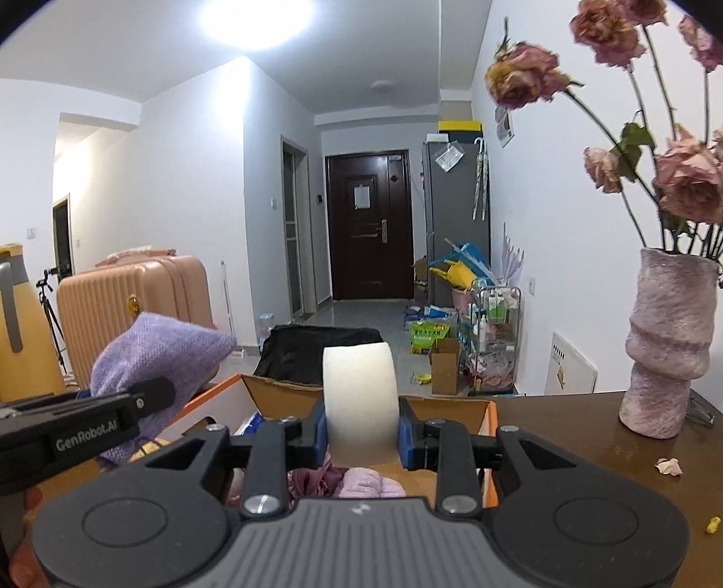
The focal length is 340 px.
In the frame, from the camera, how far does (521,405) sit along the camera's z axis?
441 mm

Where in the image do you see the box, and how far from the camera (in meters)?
[452, 410], 0.344 meters

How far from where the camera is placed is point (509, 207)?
6.264ft

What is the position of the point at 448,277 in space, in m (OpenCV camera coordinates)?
(0.662, -0.375, 2.518)

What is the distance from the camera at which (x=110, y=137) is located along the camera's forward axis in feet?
8.054

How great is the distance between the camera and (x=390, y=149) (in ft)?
13.327

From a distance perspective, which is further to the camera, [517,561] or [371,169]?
[371,169]

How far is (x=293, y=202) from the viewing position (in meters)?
3.606

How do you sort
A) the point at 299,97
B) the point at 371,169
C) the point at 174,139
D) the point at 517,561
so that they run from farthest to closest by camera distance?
the point at 371,169, the point at 299,97, the point at 174,139, the point at 517,561

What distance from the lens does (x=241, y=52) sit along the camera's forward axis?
2.009 meters

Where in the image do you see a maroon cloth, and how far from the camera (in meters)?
[312,481], 0.254 meters

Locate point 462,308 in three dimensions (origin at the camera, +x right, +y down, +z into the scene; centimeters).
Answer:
(73.7, -13.0, 241.8)

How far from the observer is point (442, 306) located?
112.96 inches

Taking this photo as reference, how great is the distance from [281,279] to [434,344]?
5.730 feet

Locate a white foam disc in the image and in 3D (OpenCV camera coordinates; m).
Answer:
(359, 398), at (-0.001, 0.026, 0.120)

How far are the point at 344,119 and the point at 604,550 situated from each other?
4.655 m

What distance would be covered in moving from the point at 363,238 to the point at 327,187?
890mm

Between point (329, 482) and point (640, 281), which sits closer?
point (329, 482)

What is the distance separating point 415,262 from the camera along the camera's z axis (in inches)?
175.64

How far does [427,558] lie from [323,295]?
4.553 metres
